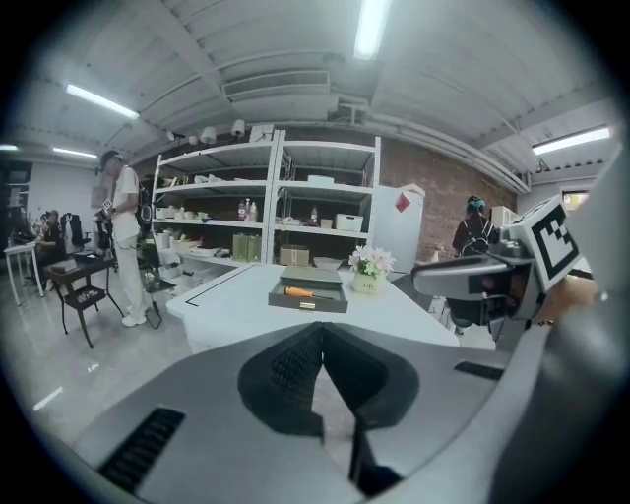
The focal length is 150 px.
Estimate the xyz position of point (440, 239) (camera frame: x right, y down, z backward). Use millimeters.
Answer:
(1916, -183, -1921)

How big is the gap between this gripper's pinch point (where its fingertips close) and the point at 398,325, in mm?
367

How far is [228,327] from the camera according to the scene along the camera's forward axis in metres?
0.291

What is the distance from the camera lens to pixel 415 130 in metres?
1.460

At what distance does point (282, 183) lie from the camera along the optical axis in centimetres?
133.0

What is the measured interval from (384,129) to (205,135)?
7.531 feet

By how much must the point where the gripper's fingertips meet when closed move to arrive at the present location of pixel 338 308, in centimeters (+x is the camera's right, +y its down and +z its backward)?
(5.3, 11.3, -30.4)

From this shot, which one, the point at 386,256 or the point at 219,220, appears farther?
the point at 219,220

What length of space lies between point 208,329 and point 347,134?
2.537 meters

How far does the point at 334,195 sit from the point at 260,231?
1.113m

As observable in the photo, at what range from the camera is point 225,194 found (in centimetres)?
196.5

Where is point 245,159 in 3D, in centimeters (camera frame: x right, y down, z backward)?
(-94.6, -121.4, -167.9)

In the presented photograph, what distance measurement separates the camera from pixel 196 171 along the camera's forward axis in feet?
6.313

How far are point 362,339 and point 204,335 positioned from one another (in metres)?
0.381

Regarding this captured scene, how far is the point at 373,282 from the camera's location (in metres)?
0.561

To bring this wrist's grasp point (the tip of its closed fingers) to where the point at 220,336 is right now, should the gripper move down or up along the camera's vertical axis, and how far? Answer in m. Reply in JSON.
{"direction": "down", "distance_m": 0.136}

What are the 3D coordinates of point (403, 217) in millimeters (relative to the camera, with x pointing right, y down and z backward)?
(859, -345, -1349)

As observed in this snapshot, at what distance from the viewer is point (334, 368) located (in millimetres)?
89

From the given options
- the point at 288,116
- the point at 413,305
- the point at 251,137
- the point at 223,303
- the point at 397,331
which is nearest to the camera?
the point at 397,331

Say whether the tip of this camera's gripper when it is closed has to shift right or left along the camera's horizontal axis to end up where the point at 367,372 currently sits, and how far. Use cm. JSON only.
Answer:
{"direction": "right", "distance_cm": 1.8}

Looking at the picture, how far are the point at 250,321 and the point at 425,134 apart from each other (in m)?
2.694

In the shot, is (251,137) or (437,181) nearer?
(251,137)

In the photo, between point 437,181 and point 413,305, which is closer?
point 413,305

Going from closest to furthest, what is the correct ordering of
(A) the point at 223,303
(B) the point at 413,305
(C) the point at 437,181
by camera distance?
(A) the point at 223,303 → (B) the point at 413,305 → (C) the point at 437,181

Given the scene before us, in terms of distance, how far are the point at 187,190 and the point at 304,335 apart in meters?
2.313

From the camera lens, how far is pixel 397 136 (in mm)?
1649

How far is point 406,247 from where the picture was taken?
54.77 inches
